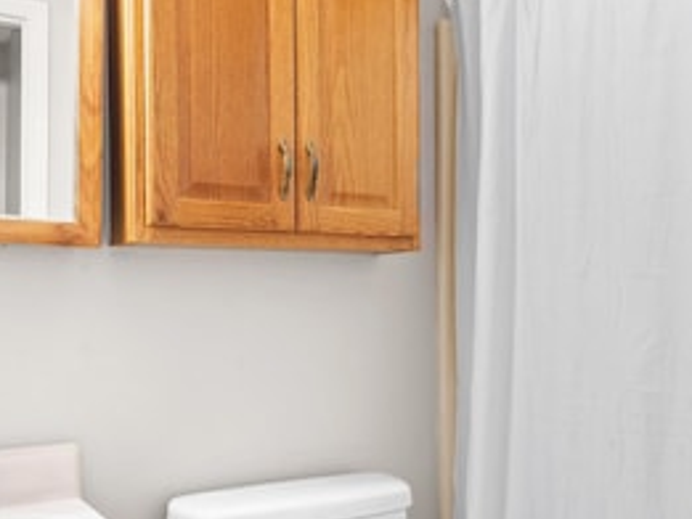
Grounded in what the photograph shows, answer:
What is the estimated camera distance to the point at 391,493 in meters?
1.73

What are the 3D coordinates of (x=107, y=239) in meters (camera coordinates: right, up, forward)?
(-0.45, 0.03, 1.69)

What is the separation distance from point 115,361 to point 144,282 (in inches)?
6.5

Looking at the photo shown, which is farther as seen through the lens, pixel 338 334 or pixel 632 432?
pixel 338 334

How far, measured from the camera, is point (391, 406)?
6.61 feet

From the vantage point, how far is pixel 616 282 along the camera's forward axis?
1.57 m

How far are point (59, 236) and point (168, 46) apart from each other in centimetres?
39

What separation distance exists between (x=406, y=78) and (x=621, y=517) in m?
1.01

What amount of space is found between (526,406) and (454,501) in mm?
398

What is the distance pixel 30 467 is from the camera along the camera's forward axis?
5.18 feet

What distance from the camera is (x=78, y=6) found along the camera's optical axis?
5.26 ft

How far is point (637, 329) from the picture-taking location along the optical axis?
1516 millimetres

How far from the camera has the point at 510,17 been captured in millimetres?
1874

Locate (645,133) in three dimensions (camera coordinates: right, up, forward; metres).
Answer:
(0.55, 0.23, 1.51)

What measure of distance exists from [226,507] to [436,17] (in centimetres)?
127

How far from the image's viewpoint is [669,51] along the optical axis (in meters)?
1.48

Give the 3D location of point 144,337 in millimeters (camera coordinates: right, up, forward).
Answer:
(-394, -159, 1735)

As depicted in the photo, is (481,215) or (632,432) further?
(481,215)

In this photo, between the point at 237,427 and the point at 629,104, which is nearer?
the point at 629,104

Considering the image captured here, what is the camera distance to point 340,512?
167 centimetres

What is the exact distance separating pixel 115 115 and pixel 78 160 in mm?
119
